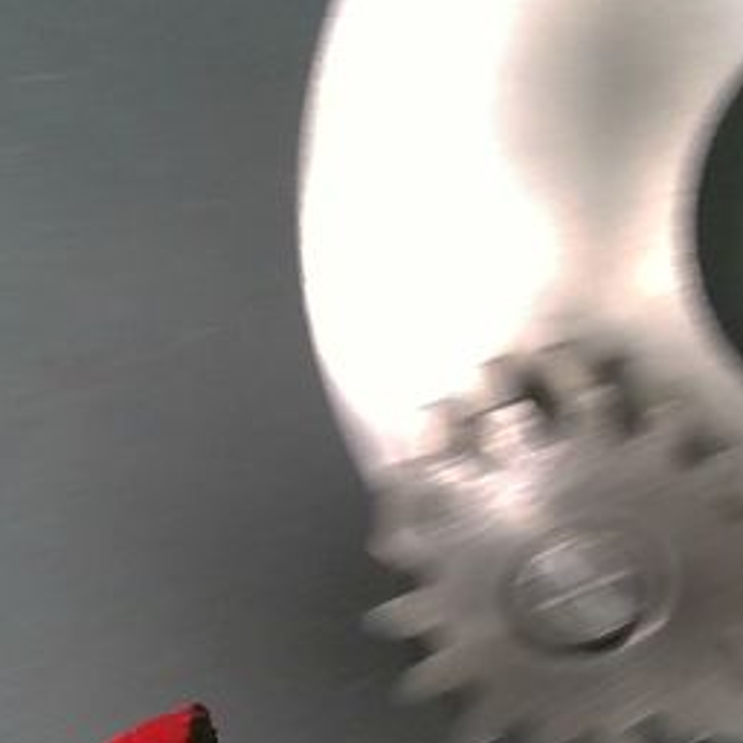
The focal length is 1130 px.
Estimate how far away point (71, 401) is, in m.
0.141
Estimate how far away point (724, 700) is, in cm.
14.2
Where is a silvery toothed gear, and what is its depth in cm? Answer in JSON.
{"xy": [576, 538], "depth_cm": 12.7}
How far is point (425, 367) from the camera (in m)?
0.132
